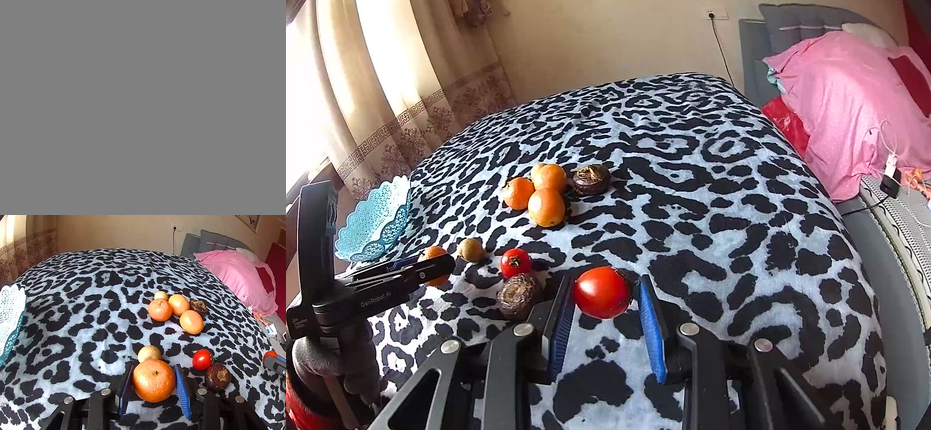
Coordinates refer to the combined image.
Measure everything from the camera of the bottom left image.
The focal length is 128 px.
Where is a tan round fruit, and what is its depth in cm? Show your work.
Position in the image: (149, 353)
Edges: (137, 355), (160, 351)
Size in the image = √((160 - 137)² + (355 - 351)²) = 23 px
Real size ≈ 2.8 cm
Distance from the camera = focal length × real size / size in the image = 128 × 2.8 / 23 = 15.6 cm
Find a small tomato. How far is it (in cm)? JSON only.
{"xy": [202, 359], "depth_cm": 15.8}
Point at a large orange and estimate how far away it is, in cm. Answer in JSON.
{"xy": [153, 380], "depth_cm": 10.0}
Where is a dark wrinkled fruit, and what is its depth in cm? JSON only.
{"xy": [217, 377], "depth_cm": 14.7}
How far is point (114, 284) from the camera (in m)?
0.257
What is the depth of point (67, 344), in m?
0.149
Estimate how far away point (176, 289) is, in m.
0.293
